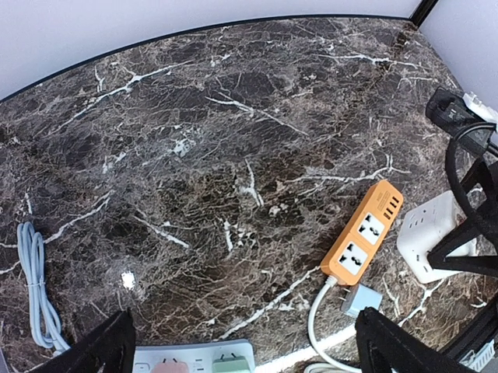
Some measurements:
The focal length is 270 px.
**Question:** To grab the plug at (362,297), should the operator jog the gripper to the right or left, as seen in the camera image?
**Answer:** right

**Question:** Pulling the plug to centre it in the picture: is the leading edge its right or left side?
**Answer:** left

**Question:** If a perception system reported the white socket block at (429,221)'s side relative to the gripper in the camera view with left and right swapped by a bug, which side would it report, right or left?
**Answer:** left

